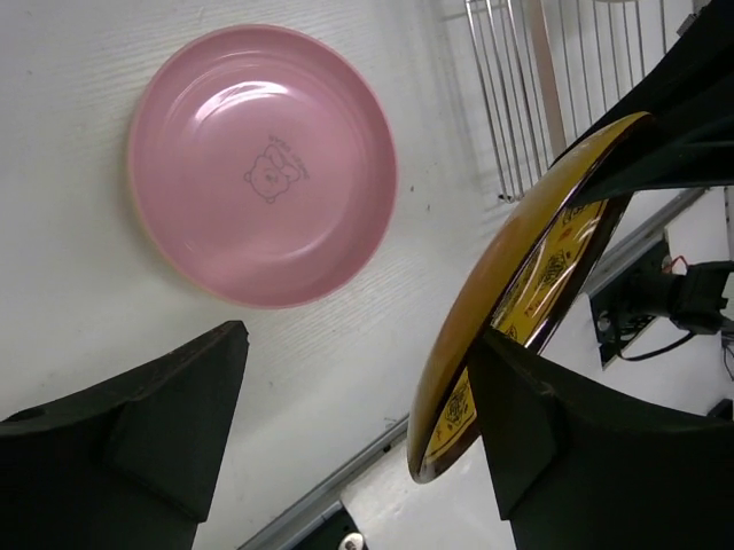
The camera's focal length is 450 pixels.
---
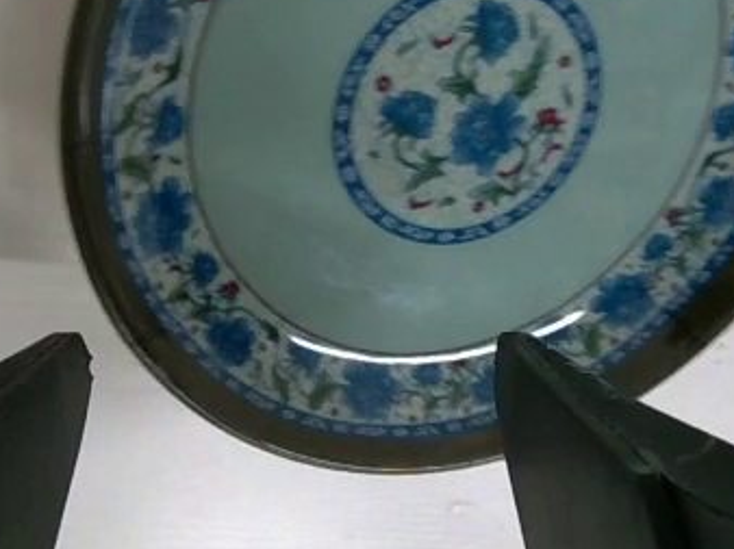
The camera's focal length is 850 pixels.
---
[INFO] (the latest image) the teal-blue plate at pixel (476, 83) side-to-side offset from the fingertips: Right: 3.5cm
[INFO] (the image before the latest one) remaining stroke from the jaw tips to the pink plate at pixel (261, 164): 19.9cm
